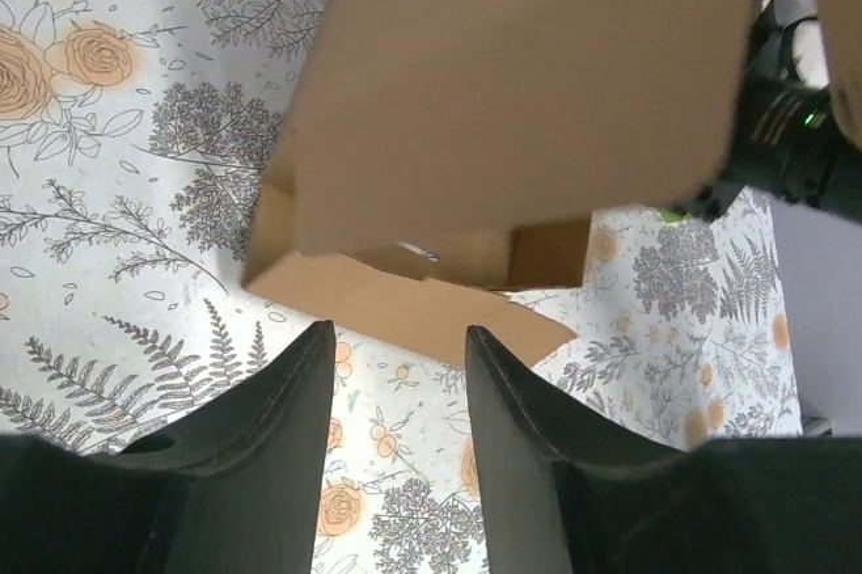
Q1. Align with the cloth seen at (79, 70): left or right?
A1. Left

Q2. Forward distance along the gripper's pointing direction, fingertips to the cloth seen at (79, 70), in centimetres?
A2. 14.2 centimetres

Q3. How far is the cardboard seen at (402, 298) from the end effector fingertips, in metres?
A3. 0.113 metres

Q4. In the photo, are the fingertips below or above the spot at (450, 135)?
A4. Below

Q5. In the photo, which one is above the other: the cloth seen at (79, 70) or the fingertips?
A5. The cloth seen at (79, 70)

